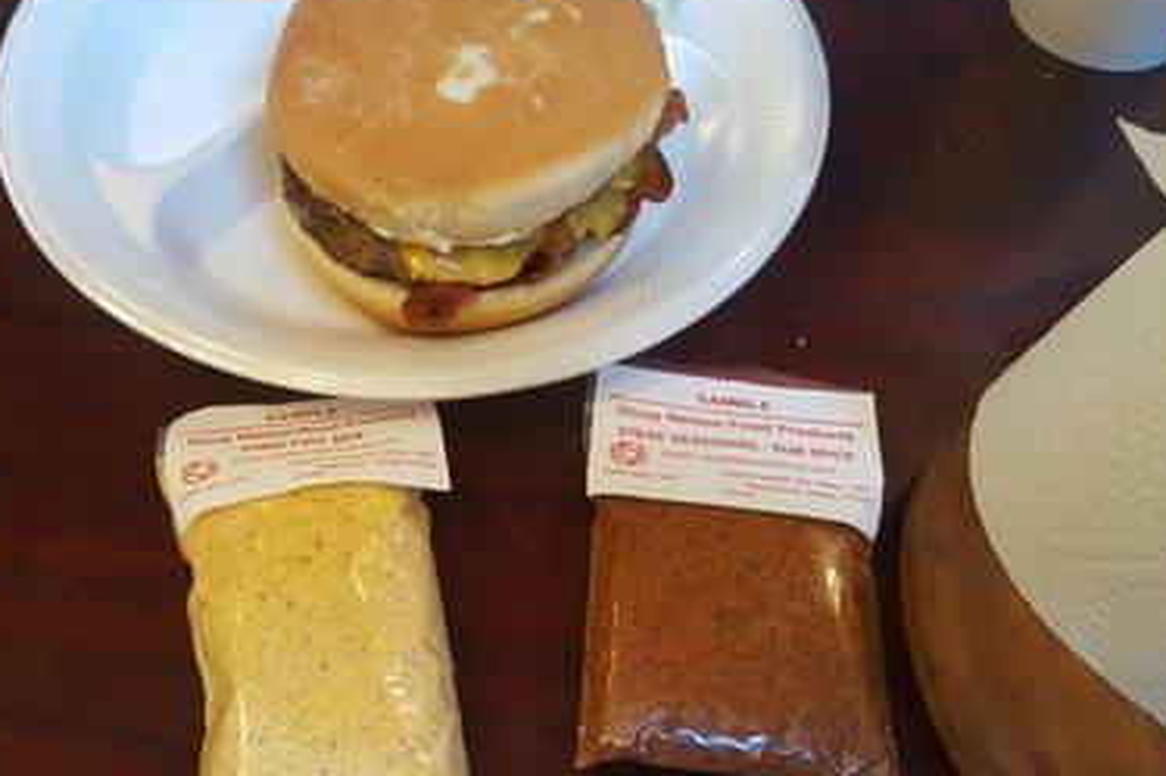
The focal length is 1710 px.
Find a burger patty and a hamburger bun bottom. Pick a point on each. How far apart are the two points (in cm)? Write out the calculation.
Burger patty: at (484, 263), depth ≈ 48.9 cm
Hamburger bun bottom: at (475, 310), depth ≈ 49.5 cm
Gap across the image ≈ 1.3 cm
Depth gap = 49.5 - 48.9 = 0.6 cm
Total distance = √(gap across the image² + depth gap²) = √(1.3² + 0.6²) = 1.4 cm
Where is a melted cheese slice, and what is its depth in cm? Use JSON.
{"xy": [515, 250], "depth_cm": 49.1}
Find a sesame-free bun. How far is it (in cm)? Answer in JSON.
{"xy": [466, 82], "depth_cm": 48.1}
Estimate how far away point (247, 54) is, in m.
0.591
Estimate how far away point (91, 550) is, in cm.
45.6
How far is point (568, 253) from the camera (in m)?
0.497
